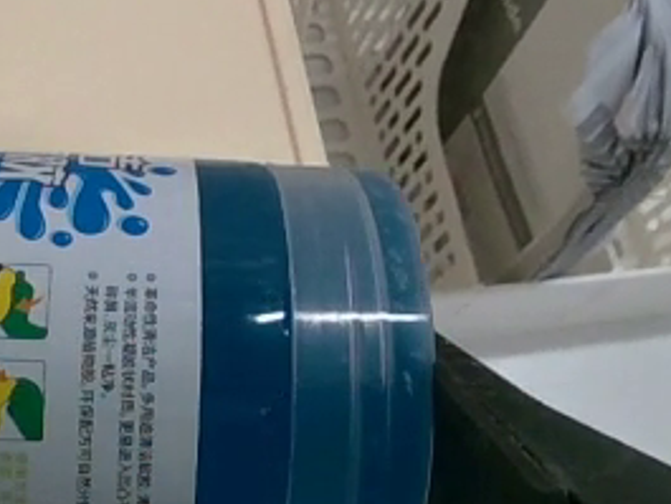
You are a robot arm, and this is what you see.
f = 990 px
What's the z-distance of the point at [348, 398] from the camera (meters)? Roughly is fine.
That's 0.12 meters.

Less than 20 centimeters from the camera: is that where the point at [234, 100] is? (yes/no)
No

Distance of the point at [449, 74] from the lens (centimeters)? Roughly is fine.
The point at [449, 74] sits about 55 centimeters away.

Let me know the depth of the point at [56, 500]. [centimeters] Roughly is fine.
Close to 11 centimeters.

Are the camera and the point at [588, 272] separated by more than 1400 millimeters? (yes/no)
No

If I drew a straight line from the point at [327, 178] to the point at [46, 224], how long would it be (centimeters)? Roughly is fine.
Approximately 4 centimeters.

